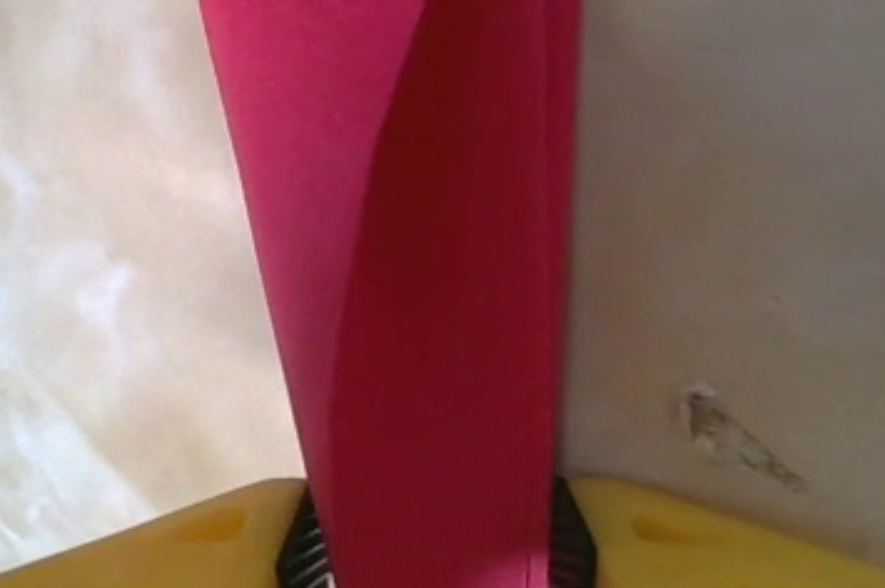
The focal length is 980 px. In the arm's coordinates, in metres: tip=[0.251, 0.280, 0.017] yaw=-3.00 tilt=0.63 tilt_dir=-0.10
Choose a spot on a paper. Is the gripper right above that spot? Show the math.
Paper: at (410, 46)
Where the gripper would land: (450, 515)
Offset right in the picture ≈ -0.005 m
Offset up in the picture ≈ 0.045 m
Picture right, in the arm's axes = (cos(yaw), sin(yaw)) = (cos(-3.00), sin(-3.00)) = (-0.990, -0.141)
Picture up, in the arm's axes = (-sin(yaw), cos(yaw)) = (0.141, -0.990)
Move = offset right · picture right + offset up · picture up = -0.005 · (-0.990, -0.141) + 0.045 · (0.141, -0.990) = (0.011, -0.044) m
Goal = tip + move = (0.251, 0.280) + (0.011, -0.044) = (0.262, 0.236) m
Distance to move = √(0.011² + (-0.044)²) = 0.045 m
Lined up (within 0.02 m)? 0.045 ≥ 0.02, so no
